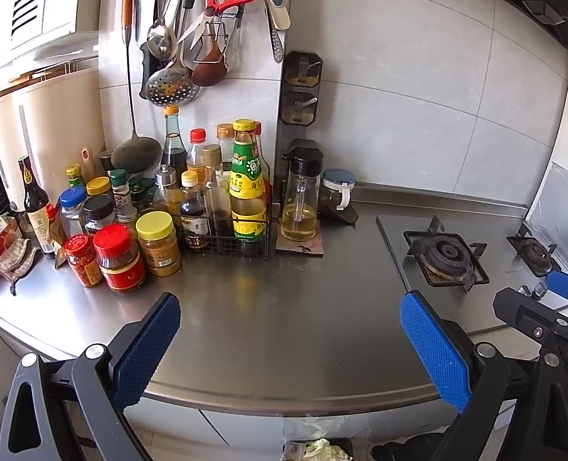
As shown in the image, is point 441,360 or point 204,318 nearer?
point 441,360

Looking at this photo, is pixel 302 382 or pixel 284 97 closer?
pixel 302 382

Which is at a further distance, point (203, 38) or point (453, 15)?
point (453, 15)

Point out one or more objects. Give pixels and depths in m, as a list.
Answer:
- steel bench (274,300): 0.477 m

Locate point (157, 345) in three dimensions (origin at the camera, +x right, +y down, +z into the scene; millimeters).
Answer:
(-47, 43, 88)

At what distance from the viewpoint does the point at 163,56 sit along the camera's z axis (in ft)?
1.342

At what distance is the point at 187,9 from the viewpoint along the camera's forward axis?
0.366 m

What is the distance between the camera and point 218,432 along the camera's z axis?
572 millimetres

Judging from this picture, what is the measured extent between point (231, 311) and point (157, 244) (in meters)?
0.177

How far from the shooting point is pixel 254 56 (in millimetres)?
465

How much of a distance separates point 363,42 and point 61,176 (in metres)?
0.798

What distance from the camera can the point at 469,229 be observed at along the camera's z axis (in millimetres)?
698

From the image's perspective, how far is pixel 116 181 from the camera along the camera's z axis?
0.467 m

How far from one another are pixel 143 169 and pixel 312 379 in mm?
536

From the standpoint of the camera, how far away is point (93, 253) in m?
0.418

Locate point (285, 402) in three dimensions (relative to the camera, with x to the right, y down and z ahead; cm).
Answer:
(0.0, 24.1, 32.4)

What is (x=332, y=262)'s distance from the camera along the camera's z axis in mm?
567

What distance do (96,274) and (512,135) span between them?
1243 mm
